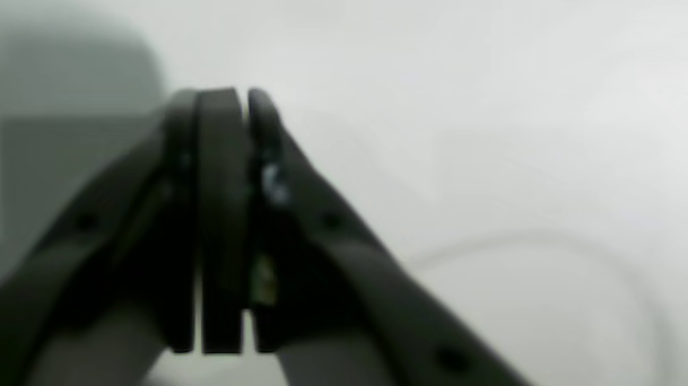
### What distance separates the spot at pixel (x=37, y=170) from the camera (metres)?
Roughly 0.156 m from the viewpoint.

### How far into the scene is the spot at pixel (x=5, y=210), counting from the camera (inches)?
Depth: 6.3 in.

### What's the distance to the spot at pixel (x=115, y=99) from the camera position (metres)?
Somewhere near 0.150 m.

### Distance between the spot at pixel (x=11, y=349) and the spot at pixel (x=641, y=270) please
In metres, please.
0.150 m

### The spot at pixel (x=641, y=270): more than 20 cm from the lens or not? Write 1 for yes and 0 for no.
0

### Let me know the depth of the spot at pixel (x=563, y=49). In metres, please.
About 0.148 m.

